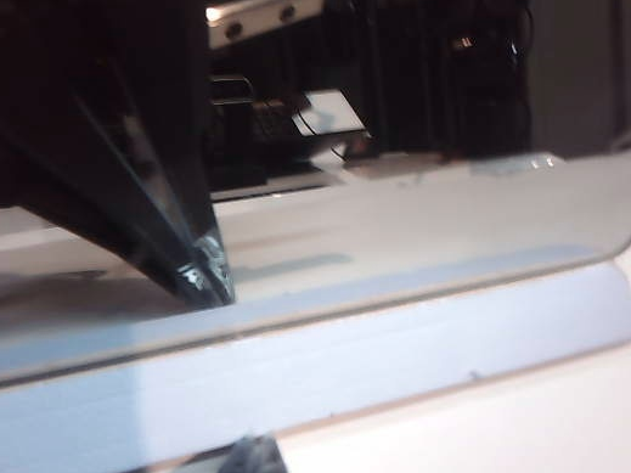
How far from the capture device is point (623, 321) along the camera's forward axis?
136 millimetres

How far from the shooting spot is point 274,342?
0.377ft

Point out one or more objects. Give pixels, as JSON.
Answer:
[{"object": "mirror", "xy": [375, 242]}]

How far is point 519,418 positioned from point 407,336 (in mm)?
32

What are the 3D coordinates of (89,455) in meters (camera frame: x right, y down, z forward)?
(-0.041, 0.040, 0.100)

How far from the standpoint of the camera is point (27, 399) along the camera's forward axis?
0.333 ft

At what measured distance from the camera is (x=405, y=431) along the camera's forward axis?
0.388ft

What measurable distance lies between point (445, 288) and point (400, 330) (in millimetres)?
16

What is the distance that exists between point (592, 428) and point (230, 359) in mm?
85

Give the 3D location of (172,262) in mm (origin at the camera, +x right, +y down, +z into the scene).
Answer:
(-32, 6, 122)

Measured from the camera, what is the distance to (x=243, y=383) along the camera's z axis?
4.36 inches

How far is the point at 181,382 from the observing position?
108 millimetres

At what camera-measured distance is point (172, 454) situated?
0.103m

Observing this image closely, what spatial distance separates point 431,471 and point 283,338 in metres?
0.042

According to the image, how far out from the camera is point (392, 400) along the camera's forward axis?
0.391ft
